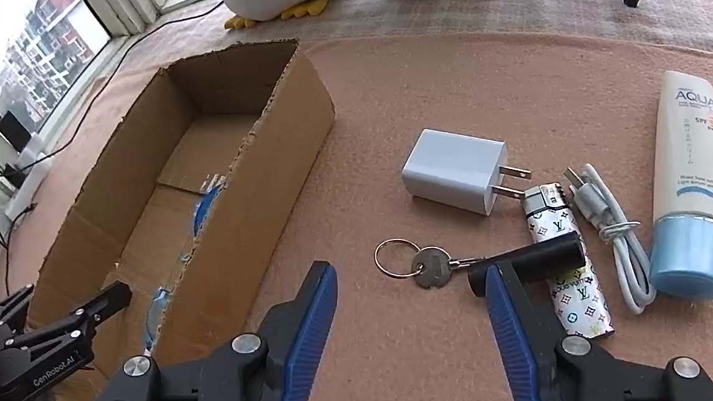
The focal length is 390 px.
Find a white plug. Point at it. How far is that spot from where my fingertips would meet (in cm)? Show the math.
Where the fingertips would meet: at (413, 276), depth ≈ 12.9 cm
White plug: at (451, 169), depth ≈ 19.2 cm
Forward = object depth − fingertip depth = 19.2 − 12.9 = 6.3 cm
Right of the fingertips ≈ 2.0 cm
Down from the fingertips ≈ -3.7 cm
Distance = √(forward² + right² + down²) = √(6.3² + 2.0² + (-3.7)²) = 7.6 cm
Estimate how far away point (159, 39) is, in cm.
51.5
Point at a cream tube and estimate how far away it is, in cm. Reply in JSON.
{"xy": [693, 167], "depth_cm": 14.9}
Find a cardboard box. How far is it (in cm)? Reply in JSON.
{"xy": [244, 116], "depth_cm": 29.5}
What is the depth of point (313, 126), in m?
0.238
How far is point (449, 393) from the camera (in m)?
0.150
